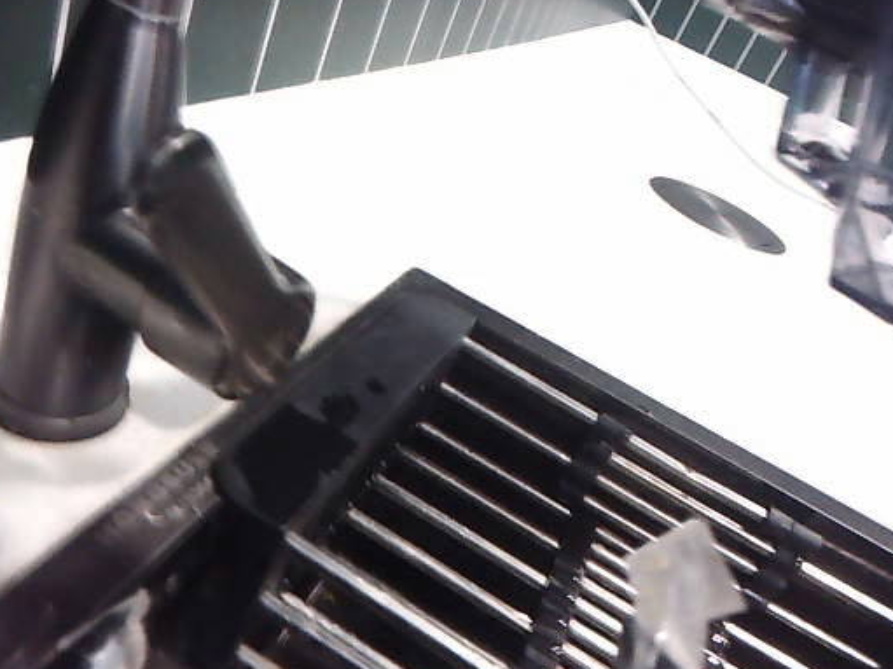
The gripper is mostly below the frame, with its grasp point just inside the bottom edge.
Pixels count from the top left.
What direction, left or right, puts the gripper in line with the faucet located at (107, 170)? left
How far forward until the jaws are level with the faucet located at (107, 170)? 15 centimeters
